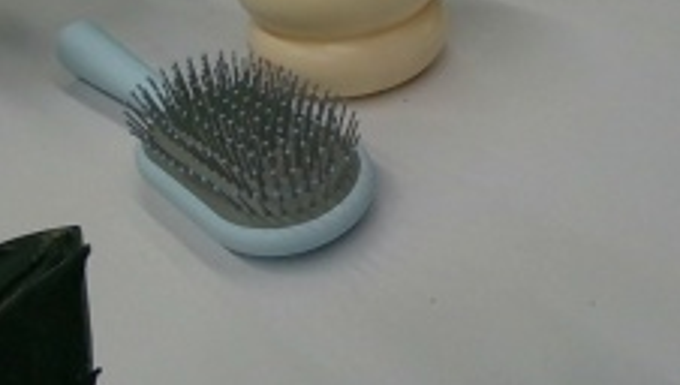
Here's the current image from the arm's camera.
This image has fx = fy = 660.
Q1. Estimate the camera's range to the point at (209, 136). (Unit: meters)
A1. The camera is 0.254 meters from the point at (209, 136).

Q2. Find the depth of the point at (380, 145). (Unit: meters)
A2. It's about 0.289 meters away.

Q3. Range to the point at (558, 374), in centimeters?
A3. 19.3 centimeters or so.

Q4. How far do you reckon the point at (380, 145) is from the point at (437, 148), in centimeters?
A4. It's about 2.5 centimeters.

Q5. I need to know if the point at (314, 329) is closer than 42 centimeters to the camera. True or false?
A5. true

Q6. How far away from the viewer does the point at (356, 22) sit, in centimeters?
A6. I'd estimate 28.8 centimeters.

